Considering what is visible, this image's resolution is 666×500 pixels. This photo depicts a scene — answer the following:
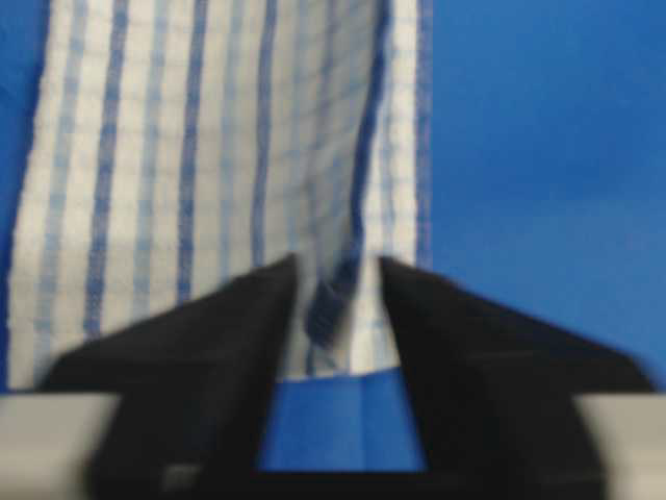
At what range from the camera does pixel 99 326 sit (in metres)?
0.220

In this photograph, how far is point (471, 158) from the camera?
0.841ft

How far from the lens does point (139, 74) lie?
23.4cm

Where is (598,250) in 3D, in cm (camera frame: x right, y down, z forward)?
(11.0, 0.1, 26.5)

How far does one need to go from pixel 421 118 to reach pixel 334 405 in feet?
0.369

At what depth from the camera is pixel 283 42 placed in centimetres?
24.5

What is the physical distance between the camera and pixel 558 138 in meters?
0.266

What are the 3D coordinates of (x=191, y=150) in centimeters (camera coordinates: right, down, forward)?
(-4.7, -3.5, 23.6)

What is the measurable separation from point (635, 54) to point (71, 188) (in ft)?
0.763

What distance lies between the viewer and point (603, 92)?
0.273m

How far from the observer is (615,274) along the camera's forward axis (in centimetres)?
26.5

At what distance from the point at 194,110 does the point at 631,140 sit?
0.178 metres

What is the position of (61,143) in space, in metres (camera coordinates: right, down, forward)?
(-0.089, -0.036, 0.223)

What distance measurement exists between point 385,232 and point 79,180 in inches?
4.30

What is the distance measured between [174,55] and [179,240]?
6.7cm

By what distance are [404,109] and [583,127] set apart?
77 mm

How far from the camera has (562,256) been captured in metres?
0.261

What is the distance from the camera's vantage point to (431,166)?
0.828 ft
